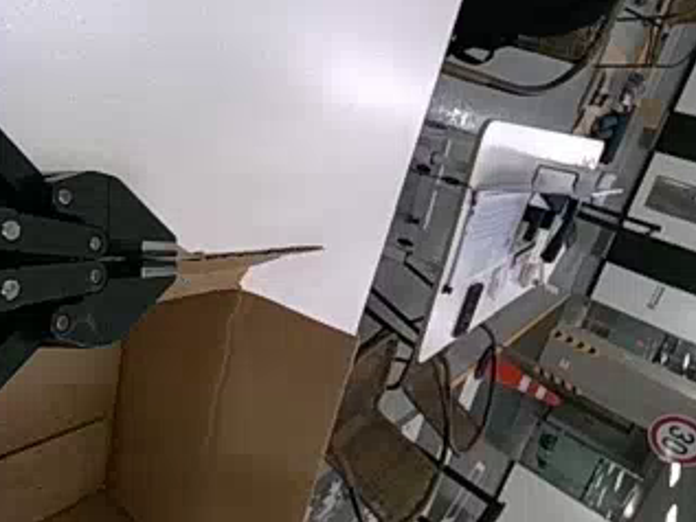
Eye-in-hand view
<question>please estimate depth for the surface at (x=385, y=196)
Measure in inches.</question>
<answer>20.7 in.</answer>
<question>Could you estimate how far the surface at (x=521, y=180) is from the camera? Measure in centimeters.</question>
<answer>122.4 cm.</answer>
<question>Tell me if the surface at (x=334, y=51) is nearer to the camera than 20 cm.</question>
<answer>No.</answer>
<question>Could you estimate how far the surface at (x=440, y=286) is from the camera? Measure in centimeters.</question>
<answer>107.6 cm.</answer>
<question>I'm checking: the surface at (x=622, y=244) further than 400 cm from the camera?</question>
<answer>Yes.</answer>
